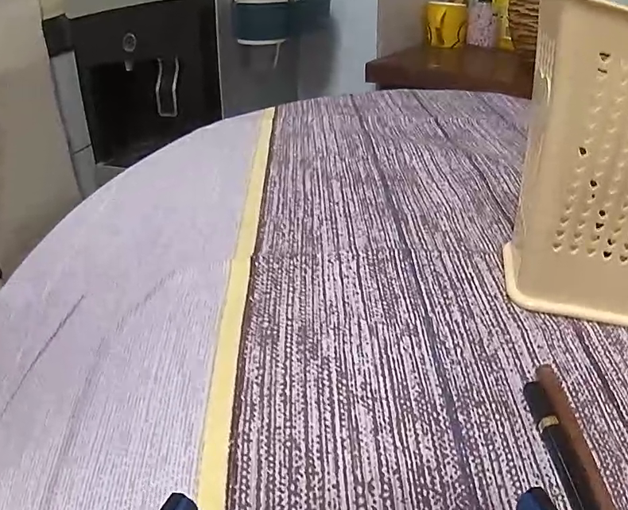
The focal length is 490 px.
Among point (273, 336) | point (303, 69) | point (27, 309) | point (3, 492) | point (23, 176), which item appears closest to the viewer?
point (3, 492)

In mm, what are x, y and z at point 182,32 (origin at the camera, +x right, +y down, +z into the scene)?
(-201, -348, 674)

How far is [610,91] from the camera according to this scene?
0.526 ft

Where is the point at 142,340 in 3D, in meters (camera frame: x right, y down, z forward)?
(-0.082, 0.038, 0.220)

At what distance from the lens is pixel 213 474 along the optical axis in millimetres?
158

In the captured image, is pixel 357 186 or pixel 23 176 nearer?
pixel 357 186

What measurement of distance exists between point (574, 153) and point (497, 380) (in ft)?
0.336

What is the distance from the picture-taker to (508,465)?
0.153 metres

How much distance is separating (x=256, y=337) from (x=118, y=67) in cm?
76.4

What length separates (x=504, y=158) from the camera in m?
0.392

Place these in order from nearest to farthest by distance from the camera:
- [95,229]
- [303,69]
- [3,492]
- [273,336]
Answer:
1. [3,492]
2. [273,336]
3. [95,229]
4. [303,69]

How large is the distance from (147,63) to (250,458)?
2.512 ft

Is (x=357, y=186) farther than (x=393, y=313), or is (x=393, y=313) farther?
(x=357, y=186)

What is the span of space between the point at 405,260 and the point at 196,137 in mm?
276

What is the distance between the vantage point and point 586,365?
0.633 ft

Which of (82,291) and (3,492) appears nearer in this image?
(3,492)

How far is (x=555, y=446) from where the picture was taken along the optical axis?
0.505 feet

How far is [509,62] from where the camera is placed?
0.844m

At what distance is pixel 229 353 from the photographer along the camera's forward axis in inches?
8.24

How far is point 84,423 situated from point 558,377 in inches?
8.06

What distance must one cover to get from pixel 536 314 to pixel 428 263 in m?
0.065

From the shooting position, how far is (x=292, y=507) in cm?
14.6

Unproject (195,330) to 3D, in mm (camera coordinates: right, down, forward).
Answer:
(-56, 34, 224)
